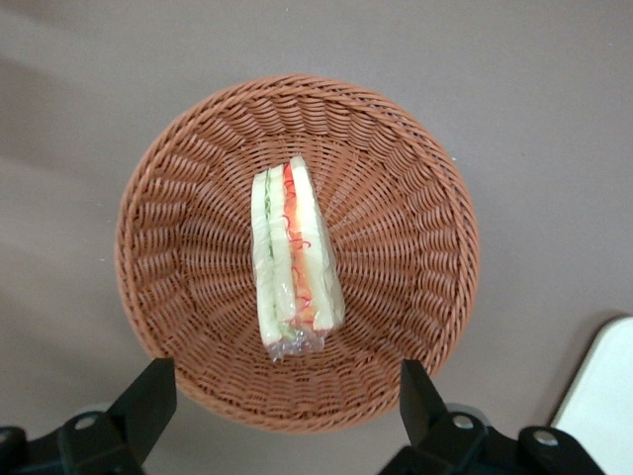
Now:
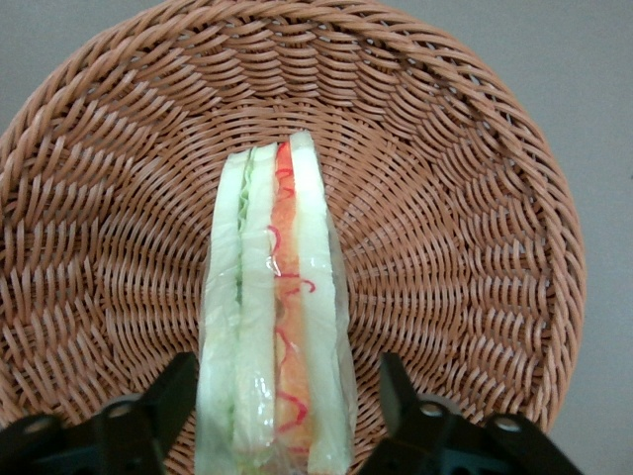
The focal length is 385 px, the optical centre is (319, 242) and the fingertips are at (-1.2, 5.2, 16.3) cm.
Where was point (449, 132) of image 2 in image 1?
[387, 144]
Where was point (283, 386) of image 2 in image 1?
[298, 292]
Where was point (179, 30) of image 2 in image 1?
[220, 110]
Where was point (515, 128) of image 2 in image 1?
[422, 140]
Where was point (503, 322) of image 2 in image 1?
[438, 259]
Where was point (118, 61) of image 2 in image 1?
[188, 132]
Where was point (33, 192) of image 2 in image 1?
[146, 212]
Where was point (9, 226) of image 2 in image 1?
[136, 233]
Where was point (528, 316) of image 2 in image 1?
[450, 252]
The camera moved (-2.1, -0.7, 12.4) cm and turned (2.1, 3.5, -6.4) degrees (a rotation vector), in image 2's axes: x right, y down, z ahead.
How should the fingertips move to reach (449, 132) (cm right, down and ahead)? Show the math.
Same point in image 1: (387, 144)
Lens distortion: small
Without the rotation = (387, 144) rotated by (-2.1, -3.5, 6.4) degrees = (372, 166)
Shift in x = 372 - 449 = -77 px
Pixels from centre = 372 - 319 = 53 px
Depth = (focal length · move right - pixels from centre · move ahead) / shift = (385 · (-2.1) - 53 · 12.4) / (-77) = (-808.5 - 657.2) / (-77) = -1465.7 / (-77) = 19.0 cm
Right of the camera = (x - centre x) · depth / focal length = (449 - 319) · 19.0 / 385 = 6.4 cm
Down from the camera = (y - centre y) · depth / focal length = (132 - 242) · 19.0 / 385 = -5.4 cm
Offset = (right, down, depth) - fingertips = (6.4, -5.4, 19.0) - (-1.2, 5.2, 16.3) = (7.6, -10.6, 2.7) cm
Would closing now pinch that exact spot? no
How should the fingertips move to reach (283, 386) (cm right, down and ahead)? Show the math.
Same point in image 1: (298, 292)
Lens distortion: small
Without the rotation = (298, 292) rotated by (-2.1, -3.5, 6.4) degrees = (268, 303)
Shift in y = 303 - 386 = -83 px
Pixels from centre = 303 - 242 = 61 px
Depth = (focal length · move down - pixels from centre · move ahead) / shift = (385 · (-0.7) - 61 · 12.4) / (-83) = (-269.5 - 756.4) / (-83) = -1025.9 / (-83) = 12.4 cm
Right of the camera = (x - centre x) · depth / focal length = (283 - 319) · 12.4 / 385 = -1.2 cm
Down from the camera = (y - centre y) · depth / focal length = (386 - 242) · 12.4 / 385 = 4.6 cm
Offset = (right, down, depth) - fingertips = (-1.2, 4.6, 12.4) - (-1.2, 5.2, 16.3) = (0.0, -0.6, -3.9) cm
Would closing now pinch that exact spot? maybe
